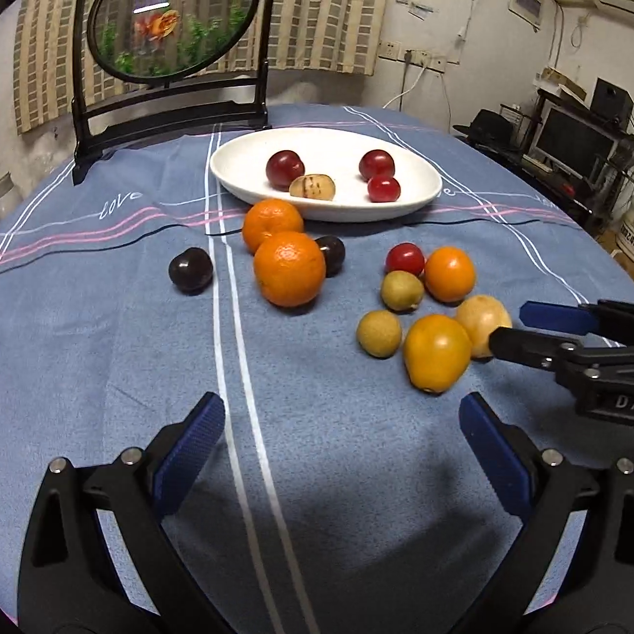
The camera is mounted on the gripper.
1. Judging sizes from this photo as if everything were the same distance away, would you overestimate or underestimate the size of the monitor seen at (x=566, y=139) relative to the small tan fruit seen at (x=380, y=333)?
underestimate
2. If the camera image were flipped horizontally, on which side of the monitor seen at (x=566, y=139) would the small tan fruit seen at (x=380, y=333) appear, left or right?
right
3. Between the monitor seen at (x=566, y=139) and the small tan fruit seen at (x=380, y=333), which would min() with key set to pixel x return, the monitor seen at (x=566, y=139) or the small tan fruit seen at (x=380, y=333)?
the small tan fruit
4. Making a collage where they overlap and the real depth order is kept, which of the monitor seen at (x=566, y=139) or the small tan fruit seen at (x=380, y=333) goes in front?
the small tan fruit
